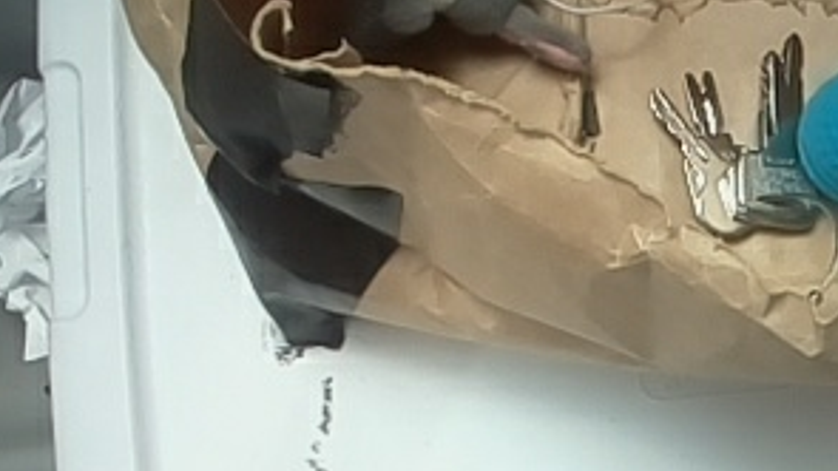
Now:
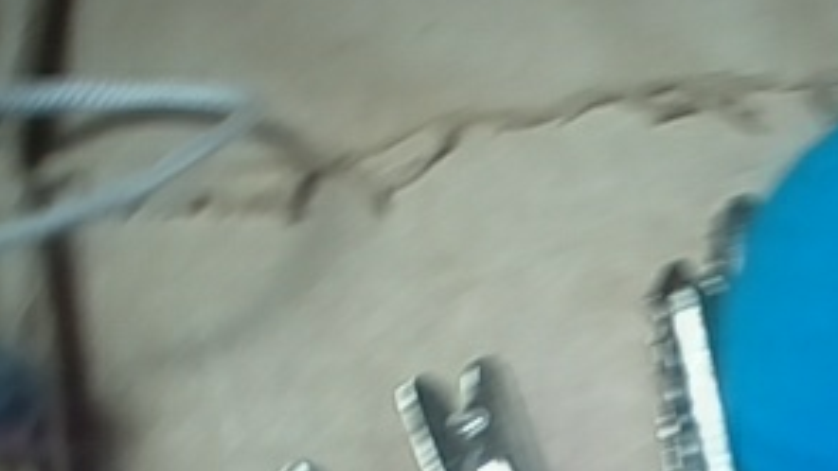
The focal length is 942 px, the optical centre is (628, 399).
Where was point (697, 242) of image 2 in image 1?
[779, 46]
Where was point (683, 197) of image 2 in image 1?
[776, 31]
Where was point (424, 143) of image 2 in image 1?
[696, 1]
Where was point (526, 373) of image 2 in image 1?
[719, 78]
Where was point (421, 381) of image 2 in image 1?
[688, 74]
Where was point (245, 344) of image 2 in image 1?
[636, 56]
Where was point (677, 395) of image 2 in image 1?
[766, 90]
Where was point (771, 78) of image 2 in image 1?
out of view
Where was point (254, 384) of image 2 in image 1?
[638, 68]
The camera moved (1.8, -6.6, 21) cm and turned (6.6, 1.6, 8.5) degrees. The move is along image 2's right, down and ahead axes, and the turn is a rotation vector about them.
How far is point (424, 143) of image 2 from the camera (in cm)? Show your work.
Match in image 1: (696, 1)
Lens distortion: small
Corrected for the turn = (696, 1) rotated by (-6.6, -1.6, -8.5) degrees = (618, 120)
Shift in x = 618 - 424 = 194 px
Pixels from centre = 618 - 628 = -10 px
Depth = (focal length · move right - pixels from centre · move ahead) / shift = (942 · 1.8 - (-10) · 21) / 194 = (1695.6 - (-210)) / 194 = 1905.6 / 194 = 9.8 cm
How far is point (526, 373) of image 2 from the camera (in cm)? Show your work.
Match in image 1: (719, 78)
Lens distortion: small
Corrected for the turn = (719, 78) rotated by (-6.6, -1.6, -8.5) degrees = (651, 188)
Shift in y = 188 - 373 = -185 px
Pixels from centre = 188 - 399 = -211 px
Depth = (focal length · move down - pixels from centre · move ahead) / shift = (942 · (-6.6) - (-211) · 21) / (-185) = (-6217.2 - (-4431)) / (-185) = -1786.2 / (-185) = 9.7 cm
